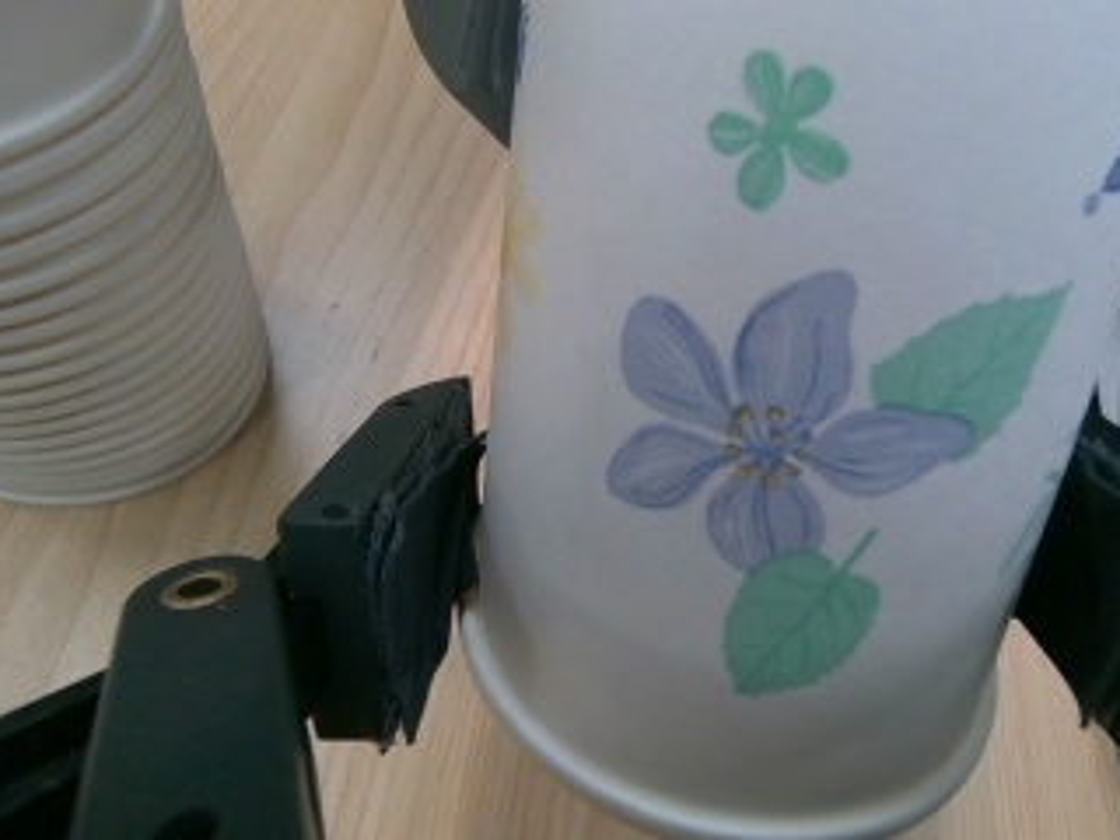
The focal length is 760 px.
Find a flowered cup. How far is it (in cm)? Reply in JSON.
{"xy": [831, 197], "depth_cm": 4.8}
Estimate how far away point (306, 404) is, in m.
0.182
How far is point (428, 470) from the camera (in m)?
0.070
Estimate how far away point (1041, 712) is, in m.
0.195
